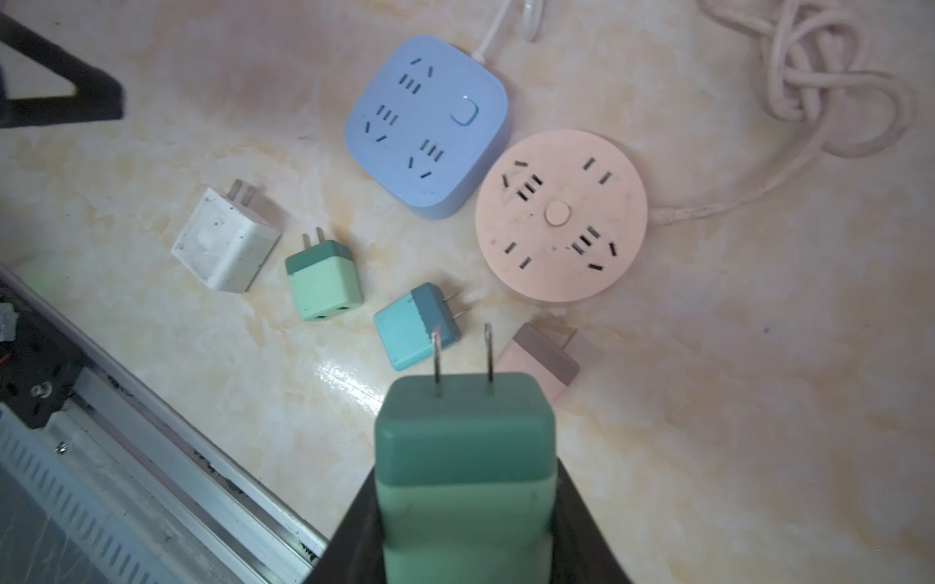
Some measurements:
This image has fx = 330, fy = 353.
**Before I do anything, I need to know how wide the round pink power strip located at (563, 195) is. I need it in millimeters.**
About 99 millimeters.

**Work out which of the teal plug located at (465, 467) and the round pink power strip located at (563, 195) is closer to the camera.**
I'd say the teal plug.

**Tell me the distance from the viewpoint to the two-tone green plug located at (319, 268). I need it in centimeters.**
It's roughly 22.5 centimeters from the lens.

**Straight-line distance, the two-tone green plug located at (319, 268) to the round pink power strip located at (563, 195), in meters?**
0.166 meters or so.

